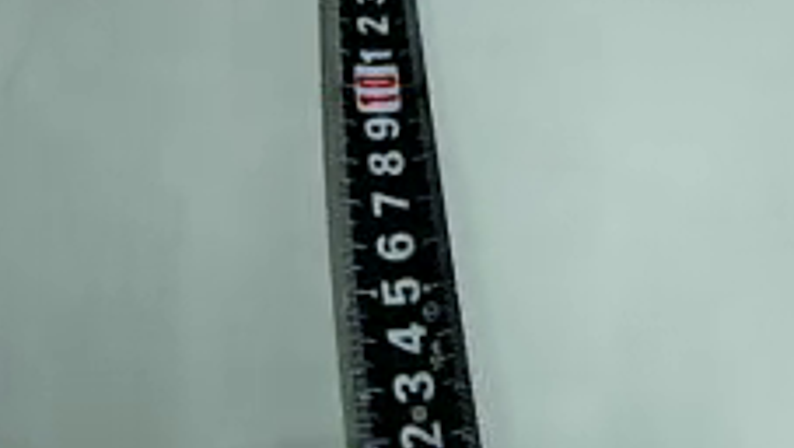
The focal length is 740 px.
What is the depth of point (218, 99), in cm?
18.7
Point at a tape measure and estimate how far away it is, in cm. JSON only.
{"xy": [410, 414], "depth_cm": 13.6}
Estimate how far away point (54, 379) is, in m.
0.150
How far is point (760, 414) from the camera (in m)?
0.147
